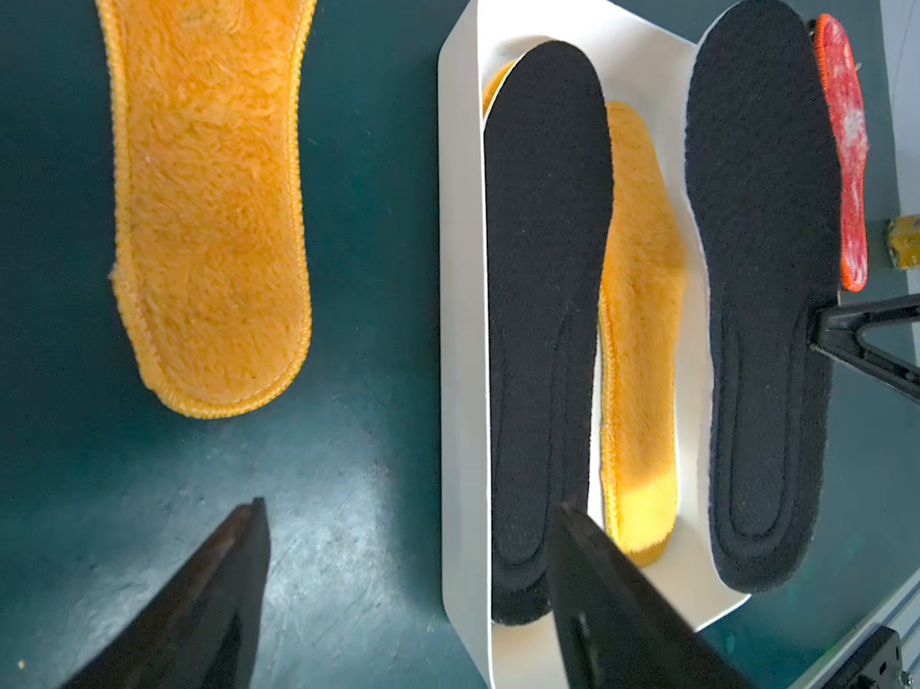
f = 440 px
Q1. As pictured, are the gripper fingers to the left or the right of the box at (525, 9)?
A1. left

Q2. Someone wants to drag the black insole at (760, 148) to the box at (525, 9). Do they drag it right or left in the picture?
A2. left

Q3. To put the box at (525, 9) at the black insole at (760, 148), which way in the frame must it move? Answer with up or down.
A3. down

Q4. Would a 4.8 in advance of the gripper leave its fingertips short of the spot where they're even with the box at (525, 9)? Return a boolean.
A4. true

